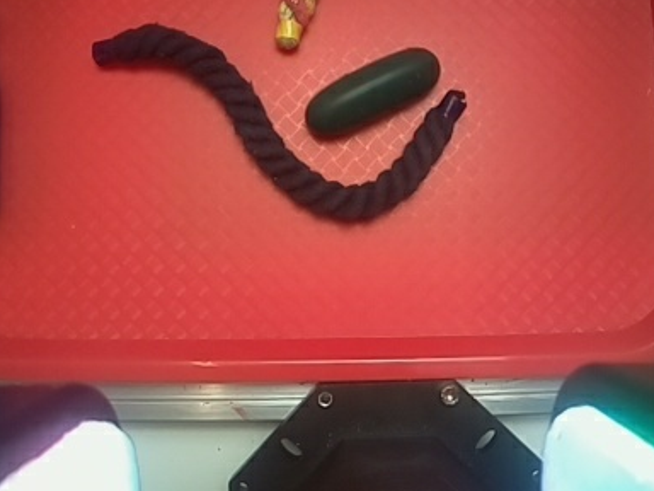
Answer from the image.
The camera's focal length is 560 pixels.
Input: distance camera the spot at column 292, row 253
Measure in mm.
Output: Approx. 278 mm.
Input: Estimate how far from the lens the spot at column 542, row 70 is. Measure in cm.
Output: Approx. 28 cm.
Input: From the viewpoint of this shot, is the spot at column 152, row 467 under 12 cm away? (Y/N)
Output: N.
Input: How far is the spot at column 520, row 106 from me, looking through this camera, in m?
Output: Approx. 0.28 m.
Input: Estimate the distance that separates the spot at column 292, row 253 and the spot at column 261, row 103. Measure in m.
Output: Approx. 0.08 m.
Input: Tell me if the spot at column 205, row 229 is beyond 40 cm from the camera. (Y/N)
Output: N.
